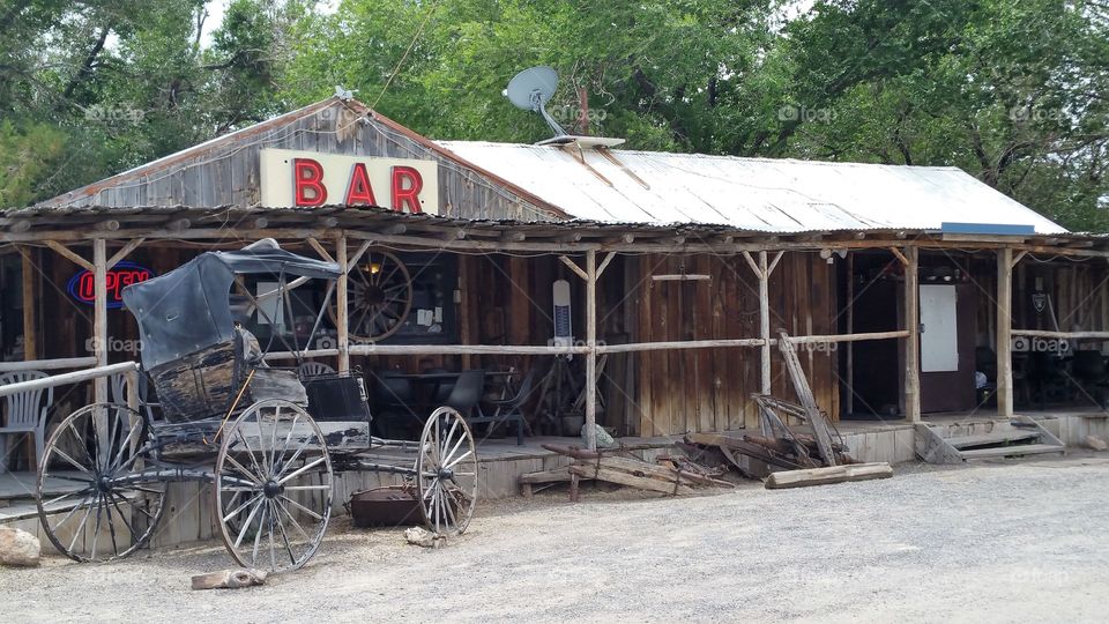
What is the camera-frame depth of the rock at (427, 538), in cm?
1013.3
